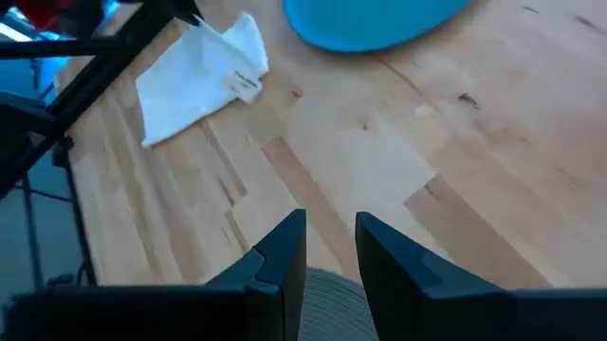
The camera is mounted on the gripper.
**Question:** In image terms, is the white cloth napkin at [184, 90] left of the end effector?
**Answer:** Yes

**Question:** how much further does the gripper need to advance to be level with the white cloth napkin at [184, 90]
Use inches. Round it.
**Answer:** 15 in forward.

